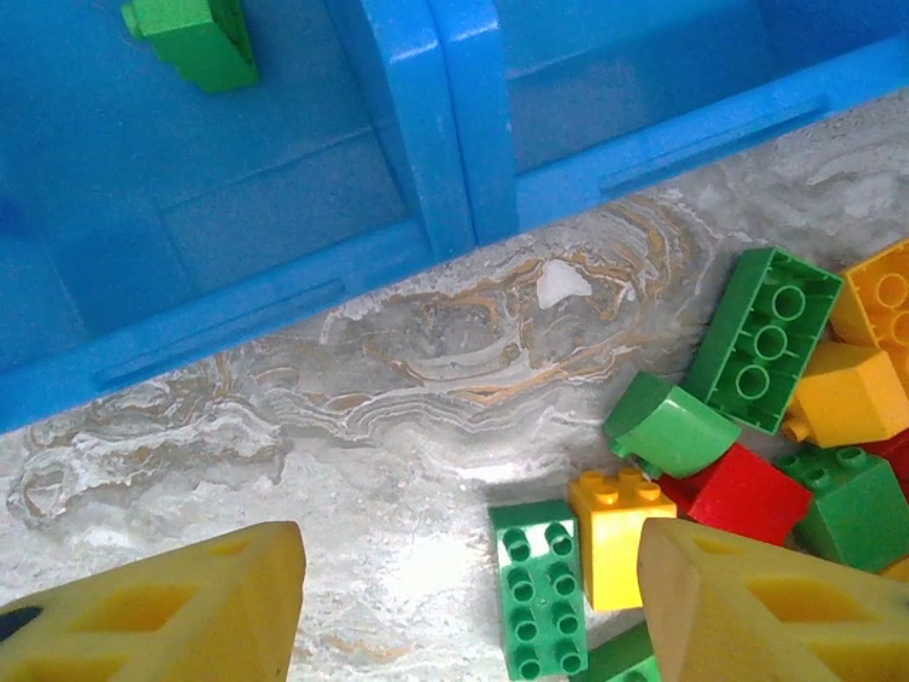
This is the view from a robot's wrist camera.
Operator: Picture the camera frozen in place: which way must the studded green brick seen at (854, 526) move to reach the horizontal centre of the image?
Robot: Left.
Operator: Is the orange-yellow brick seen at (611, 505) to the left of the fingers?
Robot: No.
Operator: Which is it in the photo: is the orange-yellow brick seen at (611, 505) to the left or to the right of the blue bin seen at (178, 220)?
Robot: Right.
